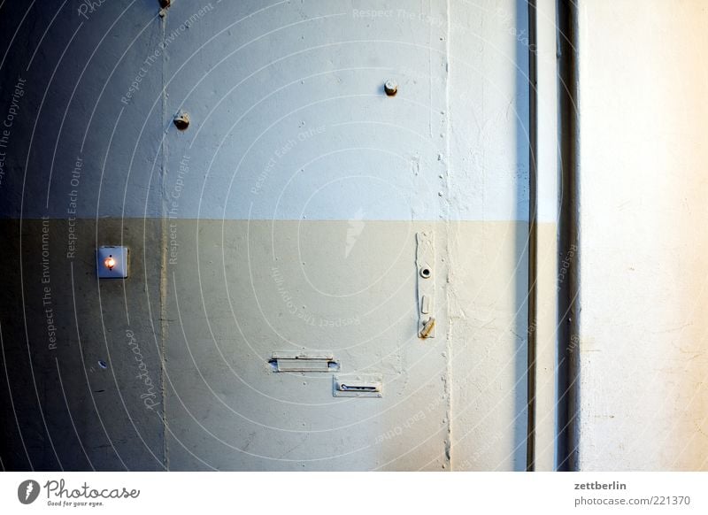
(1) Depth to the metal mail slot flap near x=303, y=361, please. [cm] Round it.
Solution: That's 119 cm.
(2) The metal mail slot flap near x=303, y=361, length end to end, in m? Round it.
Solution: I make the metal mail slot flap near x=303, y=361 about 0.20 m.
